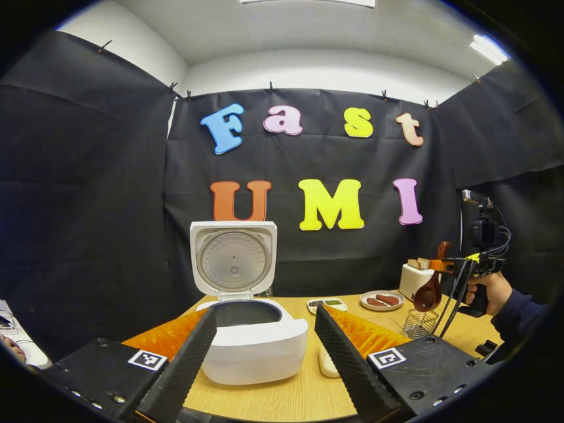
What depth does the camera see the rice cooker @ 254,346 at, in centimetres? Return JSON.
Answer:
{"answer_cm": 25.8}
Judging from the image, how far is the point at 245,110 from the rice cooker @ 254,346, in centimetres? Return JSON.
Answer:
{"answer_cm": 120.9}
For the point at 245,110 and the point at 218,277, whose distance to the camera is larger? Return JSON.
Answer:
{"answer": "point at 245,110"}
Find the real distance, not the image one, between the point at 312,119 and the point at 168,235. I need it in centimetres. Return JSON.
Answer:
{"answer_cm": 104.3}
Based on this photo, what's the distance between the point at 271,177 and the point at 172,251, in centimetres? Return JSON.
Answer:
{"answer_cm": 65.8}
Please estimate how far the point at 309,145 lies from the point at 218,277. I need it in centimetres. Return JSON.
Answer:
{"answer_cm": 85.3}
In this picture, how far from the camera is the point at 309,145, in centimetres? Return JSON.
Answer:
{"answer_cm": 104.0}
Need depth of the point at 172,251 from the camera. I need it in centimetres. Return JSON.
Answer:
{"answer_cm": 93.7}
